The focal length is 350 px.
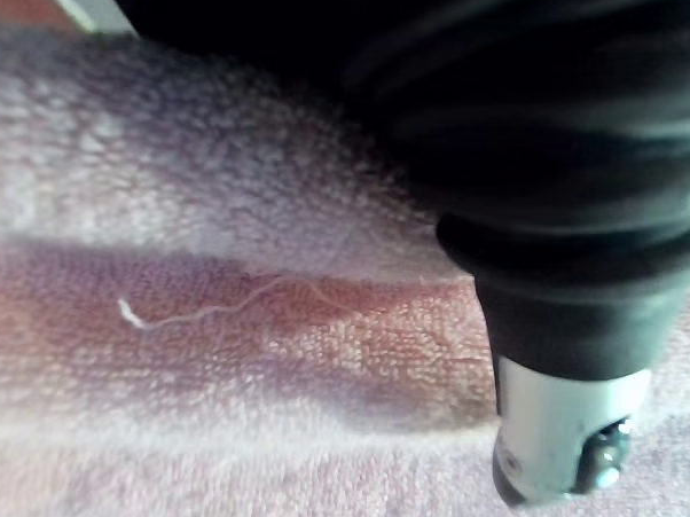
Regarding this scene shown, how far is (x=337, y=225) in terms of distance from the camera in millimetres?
87

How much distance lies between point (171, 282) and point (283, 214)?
0.039 metres

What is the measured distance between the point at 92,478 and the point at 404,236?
0.120 metres

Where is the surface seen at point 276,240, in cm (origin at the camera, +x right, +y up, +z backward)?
(-1.7, 0.5, -9.0)

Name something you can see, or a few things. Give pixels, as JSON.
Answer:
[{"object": "loose thread", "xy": [202, 311]}]

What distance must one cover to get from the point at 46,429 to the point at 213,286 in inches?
2.65

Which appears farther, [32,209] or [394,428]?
[394,428]

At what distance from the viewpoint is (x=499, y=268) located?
65mm

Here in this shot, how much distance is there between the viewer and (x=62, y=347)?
0.100 meters

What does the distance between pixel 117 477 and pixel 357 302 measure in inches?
3.65

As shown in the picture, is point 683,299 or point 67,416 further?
point 67,416

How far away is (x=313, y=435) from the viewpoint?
107 mm

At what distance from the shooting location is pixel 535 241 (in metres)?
0.060

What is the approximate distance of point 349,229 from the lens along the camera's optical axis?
87 millimetres

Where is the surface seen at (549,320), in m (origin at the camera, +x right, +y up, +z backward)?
(0.039, -0.012, -0.065)

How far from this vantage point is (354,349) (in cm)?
9.8

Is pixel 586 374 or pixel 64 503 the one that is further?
pixel 64 503

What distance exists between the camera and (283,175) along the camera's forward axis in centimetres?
8.1
